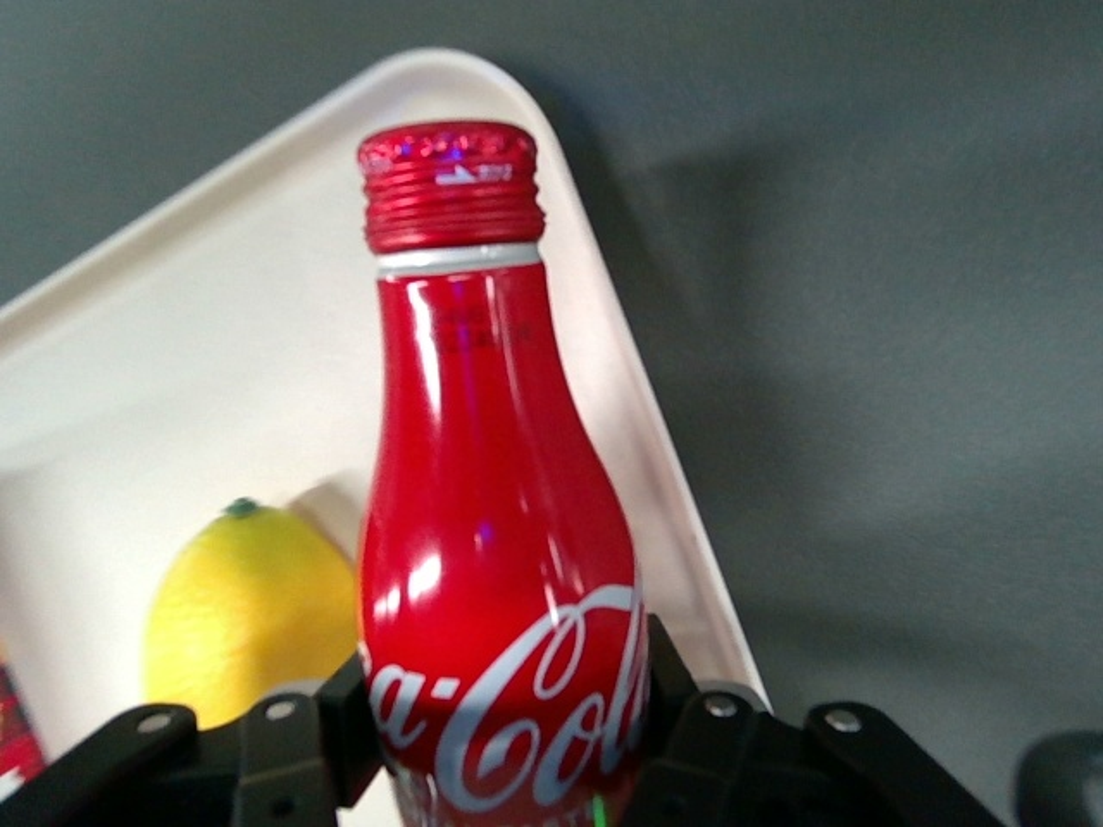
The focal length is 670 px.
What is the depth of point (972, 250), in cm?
13.6
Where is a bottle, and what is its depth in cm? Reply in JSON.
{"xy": [504, 636], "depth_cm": 10.2}
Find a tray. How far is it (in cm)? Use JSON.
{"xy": [190, 369], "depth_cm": 20.9}
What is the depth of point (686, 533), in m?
0.162
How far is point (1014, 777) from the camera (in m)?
0.151
